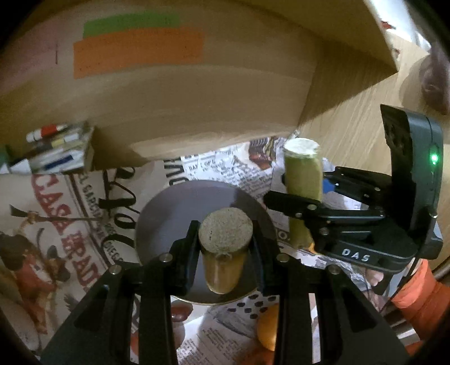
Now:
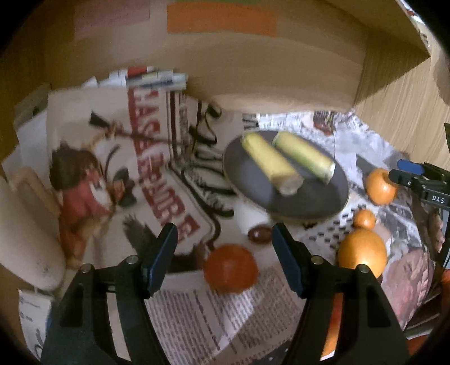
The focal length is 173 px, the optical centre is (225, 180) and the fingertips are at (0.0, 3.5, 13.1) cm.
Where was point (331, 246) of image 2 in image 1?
[252, 316]
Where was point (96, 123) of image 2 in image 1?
[17, 214]
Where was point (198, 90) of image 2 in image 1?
[114, 140]
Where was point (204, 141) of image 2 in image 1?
[121, 203]
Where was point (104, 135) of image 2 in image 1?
[27, 222]
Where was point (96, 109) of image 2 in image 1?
[12, 202]
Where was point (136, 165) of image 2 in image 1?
[61, 243]
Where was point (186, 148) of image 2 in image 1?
[101, 219]
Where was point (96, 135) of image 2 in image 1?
[21, 222]
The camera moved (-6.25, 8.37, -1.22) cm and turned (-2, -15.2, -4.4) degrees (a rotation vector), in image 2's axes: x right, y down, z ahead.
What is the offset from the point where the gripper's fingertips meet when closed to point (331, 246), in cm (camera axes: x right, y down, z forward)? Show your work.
Same point in image 1: (252, 316)
Lens distortion: too large to triangulate
Depth by eye ~ 16.4 cm
Right of the camera ~ 12.4 cm
Down from the camera ~ 7.7 cm
Offset = (right, down, depth) - fingertips = (12.4, 7.7, 16.4) - (0.0, 3.5, 13.1) = (12.4, 4.2, 3.3) cm
Between the fingers? no
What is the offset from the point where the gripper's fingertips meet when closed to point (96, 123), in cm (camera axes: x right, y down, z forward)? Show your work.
Same point in image 1: (17, 214)
Lens distortion: too large to triangulate
Depth by eye ~ 15.1 cm
Right of the camera ~ -14.9 cm
Down from the camera ~ -6.7 cm
Offset = (right, down, depth) - fingertips = (-14.9, -6.7, 15.1) - (0.0, 3.5, 13.1) = (-14.9, -10.2, 2.0) cm
Between the fingers? no
